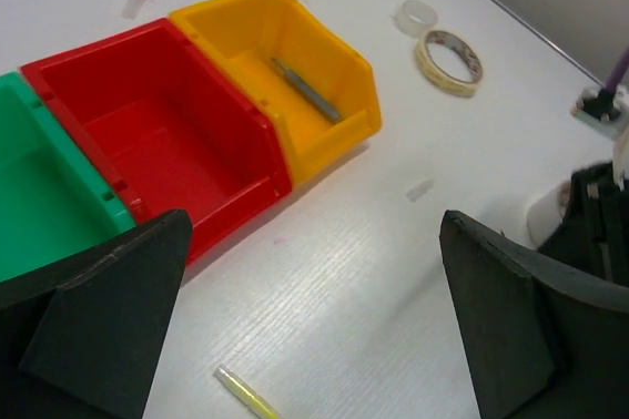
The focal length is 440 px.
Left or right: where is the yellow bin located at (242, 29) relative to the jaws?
My answer: left.
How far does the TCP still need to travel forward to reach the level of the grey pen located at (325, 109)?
24.9 cm along the approach axis.
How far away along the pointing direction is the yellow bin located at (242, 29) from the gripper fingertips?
The yellow bin located at (242, 29): 30.6 cm.
